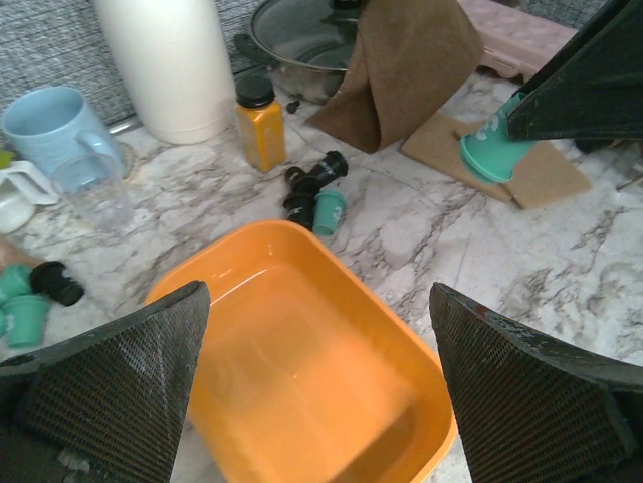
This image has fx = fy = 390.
Looking at this photo, what's the depth of pixel column 275, row 26, in centimeters? Answer in JSON. Answer: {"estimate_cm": 60}
Straight-line distance, pixel column 473, row 116 to pixel column 585, row 111, in centimeters? Answer in JSON. Answer: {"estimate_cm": 41}
From pixel column 265, row 366, how far is pixel column 460, row 277, in centimeters? Answer in JSON. Answer: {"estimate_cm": 22}
